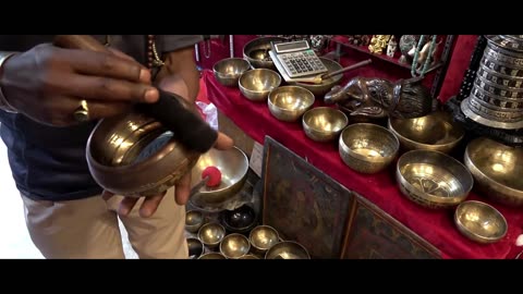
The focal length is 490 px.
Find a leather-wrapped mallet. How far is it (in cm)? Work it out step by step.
Location: (163, 107)
Opposite edges: (57, 35), (211, 144)
Apparent size = sqrt((211 - 57)^2 + (144 - 35)^2) = 189 px
Real size: about 22.6 cm
Depth = focal length * real size / apparent size = 490 * 22.6 / 189 = 58.6 cm
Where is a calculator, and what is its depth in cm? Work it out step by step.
Location: (298, 59)
Opposite edges: (271, 46), (327, 71)
Apparent size = sqrt((327 - 271)^2 + (71 - 46)^2) = 61 px
Real size: about 14.7 cm
Depth = focal length * real size / apparent size = 490 * 14.7 / 61 = 118.1 cm
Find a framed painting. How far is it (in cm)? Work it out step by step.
Location: (304, 201)
Opposite edges: (264, 144), (341, 256)
Apparent size = sqrt((341 - 264)^2 + (256 - 144)^2) = 136 px
Real size: about 29.6 cm
Depth = focal length * real size / apparent size = 490 * 29.6 / 136 = 106.6 cm
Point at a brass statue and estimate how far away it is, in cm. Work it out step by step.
Location: (382, 98)
Opposite edges: (325, 96), (435, 100)
Apparent size = sqrt((435 - 325)^2 + (100 - 96)^2) = 110 px
Real size: about 21.8 cm
Depth = focal length * real size / apparent size = 490 * 21.8 / 110 = 97.1 cm
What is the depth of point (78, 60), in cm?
52.4
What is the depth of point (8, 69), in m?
0.556
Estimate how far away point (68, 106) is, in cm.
53.3
